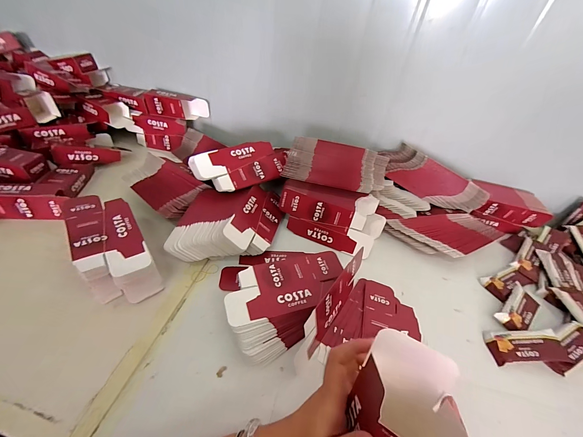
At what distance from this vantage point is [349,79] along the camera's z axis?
62.3 cm

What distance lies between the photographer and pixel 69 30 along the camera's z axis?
2.371 ft

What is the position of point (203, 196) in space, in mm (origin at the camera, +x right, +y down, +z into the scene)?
(-190, -47, 558)

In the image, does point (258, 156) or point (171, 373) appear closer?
point (171, 373)

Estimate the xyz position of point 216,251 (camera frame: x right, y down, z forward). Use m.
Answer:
(-0.141, 0.062, 0.486)

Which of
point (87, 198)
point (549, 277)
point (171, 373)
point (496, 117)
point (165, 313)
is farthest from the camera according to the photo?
point (496, 117)

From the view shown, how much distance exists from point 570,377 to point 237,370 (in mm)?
530

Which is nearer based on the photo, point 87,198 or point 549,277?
point 87,198

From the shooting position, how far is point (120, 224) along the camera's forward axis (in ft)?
1.54

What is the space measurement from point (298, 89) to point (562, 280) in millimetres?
739

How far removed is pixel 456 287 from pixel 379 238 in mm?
176

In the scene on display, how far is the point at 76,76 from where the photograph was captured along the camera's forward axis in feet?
2.33

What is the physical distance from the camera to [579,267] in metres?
0.60

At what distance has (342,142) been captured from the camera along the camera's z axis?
704 millimetres

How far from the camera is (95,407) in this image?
332mm

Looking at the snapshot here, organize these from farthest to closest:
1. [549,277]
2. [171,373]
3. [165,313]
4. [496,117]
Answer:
1. [496,117]
2. [549,277]
3. [165,313]
4. [171,373]

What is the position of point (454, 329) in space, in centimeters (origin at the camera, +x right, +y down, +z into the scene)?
(29.0, 19.8, 46.0)

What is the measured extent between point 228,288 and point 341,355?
28.6 cm

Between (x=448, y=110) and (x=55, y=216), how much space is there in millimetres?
926

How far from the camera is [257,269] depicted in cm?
45.1

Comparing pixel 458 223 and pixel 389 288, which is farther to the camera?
pixel 458 223

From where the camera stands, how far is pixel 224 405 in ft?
1.15

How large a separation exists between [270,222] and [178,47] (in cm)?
57.4
